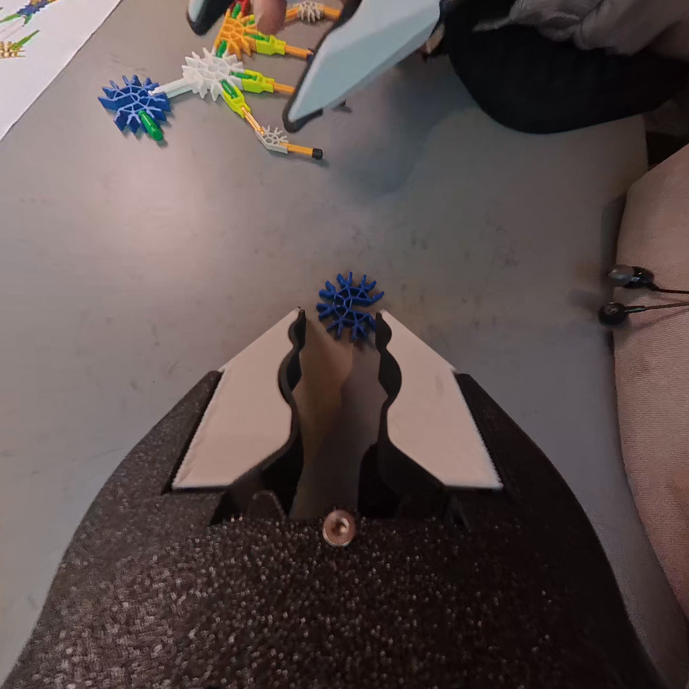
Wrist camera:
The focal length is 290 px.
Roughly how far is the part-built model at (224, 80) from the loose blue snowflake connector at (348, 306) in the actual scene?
169 millimetres
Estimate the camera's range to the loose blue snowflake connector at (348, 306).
158 millimetres
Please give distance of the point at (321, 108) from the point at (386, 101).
125 millimetres
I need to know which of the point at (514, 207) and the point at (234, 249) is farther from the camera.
The point at (514, 207)
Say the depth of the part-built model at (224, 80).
184 millimetres
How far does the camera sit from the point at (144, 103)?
176 millimetres
